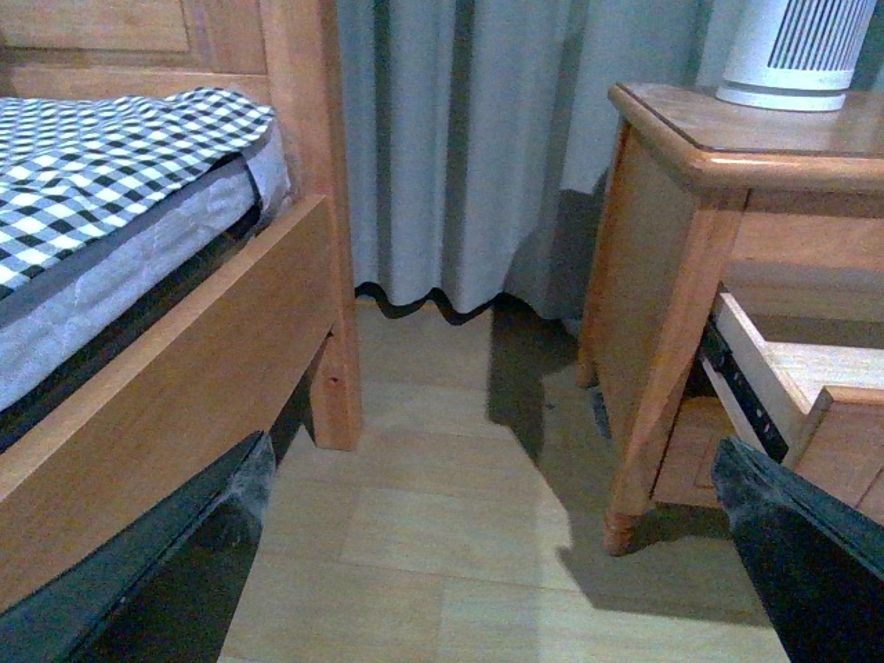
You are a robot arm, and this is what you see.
The depth of the checked cover @ (87, 166) is 0.34 metres.
With respect to the gripper tips, the lateral displacement of the checked cover @ (87, 166) is 0.23 metres to the left.
